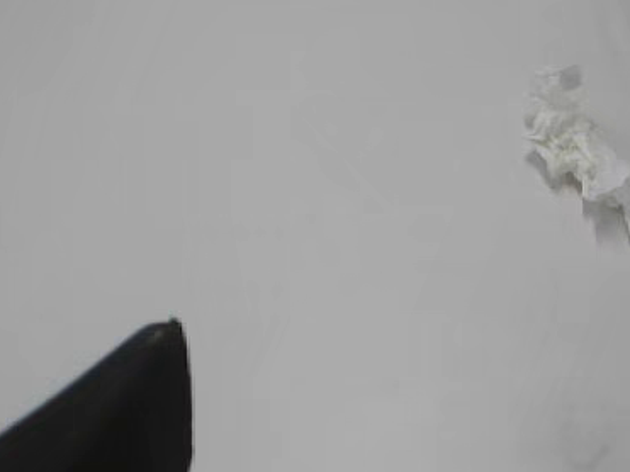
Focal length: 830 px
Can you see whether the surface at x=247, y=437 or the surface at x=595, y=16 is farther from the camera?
surface at x=595, y=16
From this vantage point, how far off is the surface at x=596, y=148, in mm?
392
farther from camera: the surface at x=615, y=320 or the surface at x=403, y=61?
surface at x=403, y=61
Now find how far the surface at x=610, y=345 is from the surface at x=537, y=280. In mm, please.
44
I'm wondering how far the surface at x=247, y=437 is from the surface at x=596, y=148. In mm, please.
209
